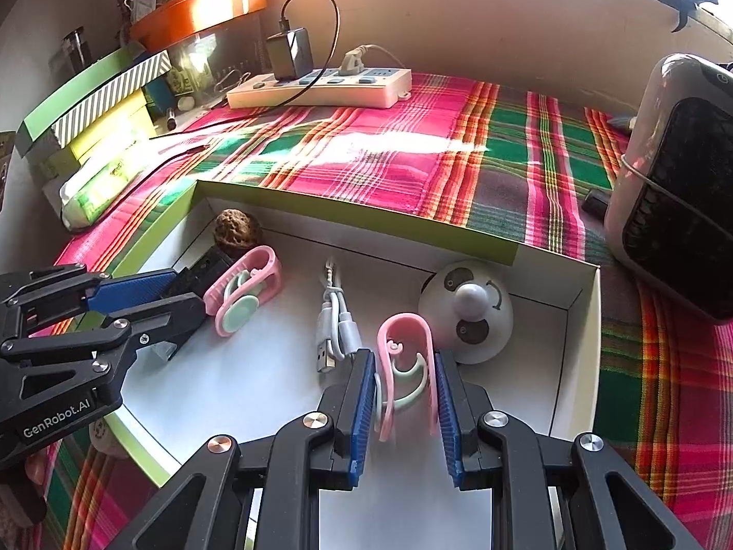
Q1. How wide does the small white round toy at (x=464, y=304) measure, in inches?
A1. Close to 1.4 inches.

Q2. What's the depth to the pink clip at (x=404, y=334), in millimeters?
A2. That's 126 millimeters.

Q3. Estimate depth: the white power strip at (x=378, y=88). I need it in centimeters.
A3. Estimated at 28.1 centimeters.

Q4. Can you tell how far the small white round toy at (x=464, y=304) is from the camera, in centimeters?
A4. About 12.2 centimeters.

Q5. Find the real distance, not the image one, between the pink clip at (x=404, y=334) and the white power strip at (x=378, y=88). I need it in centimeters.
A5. Around 26.8 centimeters, point to point.

